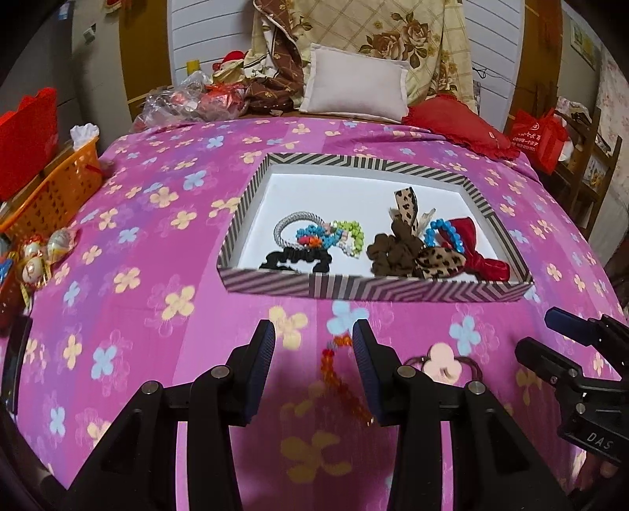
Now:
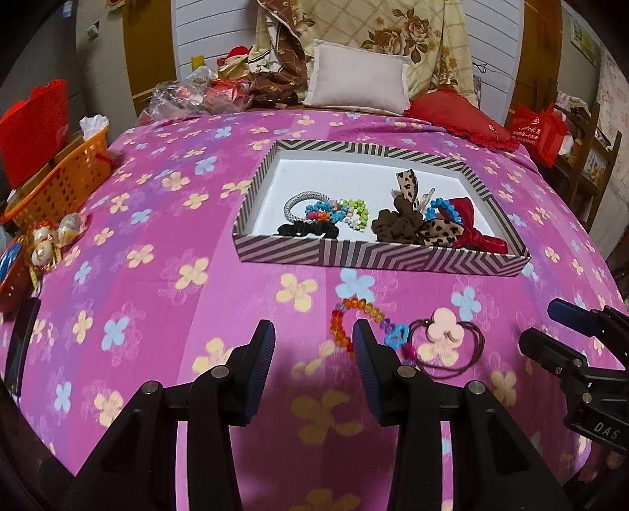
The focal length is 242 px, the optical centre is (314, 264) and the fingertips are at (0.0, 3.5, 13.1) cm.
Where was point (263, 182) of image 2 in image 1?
[253, 200]
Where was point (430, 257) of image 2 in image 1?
[429, 289]
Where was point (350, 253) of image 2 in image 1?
[343, 287]
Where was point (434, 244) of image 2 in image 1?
[434, 276]
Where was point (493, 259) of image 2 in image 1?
[495, 287]
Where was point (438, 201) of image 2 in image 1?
[438, 222]
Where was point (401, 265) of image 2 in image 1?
[398, 297]
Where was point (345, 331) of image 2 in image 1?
[336, 372]
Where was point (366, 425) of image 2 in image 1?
[355, 464]
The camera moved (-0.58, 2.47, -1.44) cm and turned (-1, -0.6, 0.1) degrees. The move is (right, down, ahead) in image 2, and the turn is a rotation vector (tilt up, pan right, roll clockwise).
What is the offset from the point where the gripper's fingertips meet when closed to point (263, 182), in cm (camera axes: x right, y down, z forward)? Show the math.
In image 1: (253, 200)
Lens distortion: too large to triangulate
Depth by eye ≈ 29.2 cm
Right of the camera ≈ -6.5 cm
Down from the camera ≈ -10.5 cm
From the fingertips = (right, down, depth) - fingertips = (-6.5, -10.5, 29.2) - (0.0, 3.5, 13.1) = (-6.5, -14.0, 16.1) cm
Is that point where the fingertips would close? no
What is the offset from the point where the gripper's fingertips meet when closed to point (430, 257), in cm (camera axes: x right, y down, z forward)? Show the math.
In image 1: (429, 289)
Lens distortion: too large to triangulate
Depth by eye ≈ 20.6 cm
Right of the camera ≈ 10.7 cm
Down from the camera ≈ -0.6 cm
From the fingertips = (right, down, depth) - fingertips = (10.7, -0.6, 20.6) - (0.0, 3.5, 13.1) = (10.7, -4.1, 7.5) cm
Is that point where the fingertips would close? no
